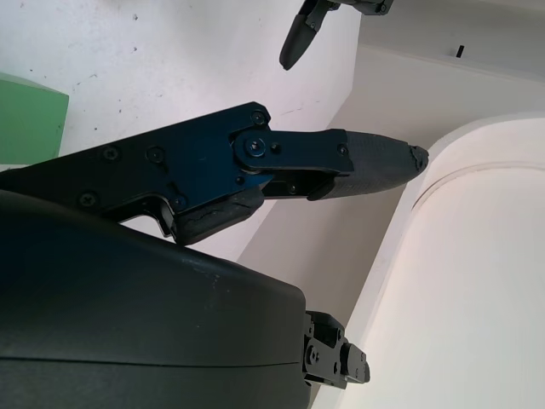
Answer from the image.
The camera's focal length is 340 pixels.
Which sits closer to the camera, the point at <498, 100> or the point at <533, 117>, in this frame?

The point at <533, 117> is closest.

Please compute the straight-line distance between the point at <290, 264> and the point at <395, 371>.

The distance is about 0.410 m.

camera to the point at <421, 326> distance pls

Roughly 0.869 m.

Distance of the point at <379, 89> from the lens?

Close to 1.362 m.

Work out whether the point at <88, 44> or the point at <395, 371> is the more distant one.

The point at <395, 371> lies farther out.

